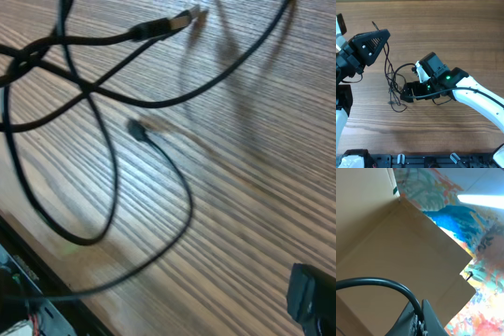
Which is further into the scene, the plug at 167,25 or point 97,290? Tell me briefly.
Of the plug at 167,25 and point 97,290, the more remote from the camera is point 97,290.

Which is further into the scene, point 7,260 or point 255,101? Tell me briefly.
Of point 7,260 and point 255,101, the more remote from the camera is point 7,260.

Which is further into the scene, point 316,189 or point 185,97? Tell me briefly.
Of point 316,189 and point 185,97, the more remote from the camera is point 185,97.

